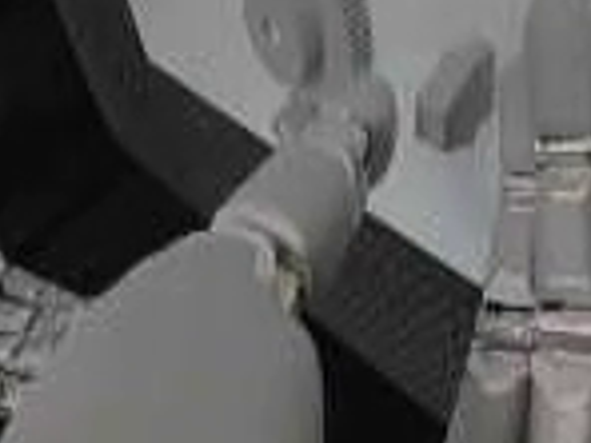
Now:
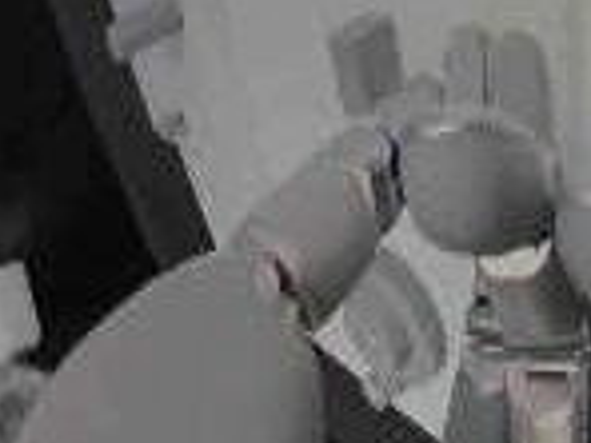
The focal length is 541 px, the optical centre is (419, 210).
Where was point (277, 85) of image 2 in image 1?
out of view
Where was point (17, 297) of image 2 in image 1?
out of view
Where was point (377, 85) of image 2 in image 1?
out of view
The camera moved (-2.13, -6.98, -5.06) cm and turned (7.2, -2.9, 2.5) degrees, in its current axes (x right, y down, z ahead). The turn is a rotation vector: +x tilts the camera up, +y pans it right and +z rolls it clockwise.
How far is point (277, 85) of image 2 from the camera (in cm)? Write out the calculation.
Match in image 1: out of view, so can't triangulate
Estimated depth ≈ 22.9 cm
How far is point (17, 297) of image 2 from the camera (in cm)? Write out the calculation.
Match in image 1: out of view, so can't triangulate
Estimated depth ≈ 32.0 cm
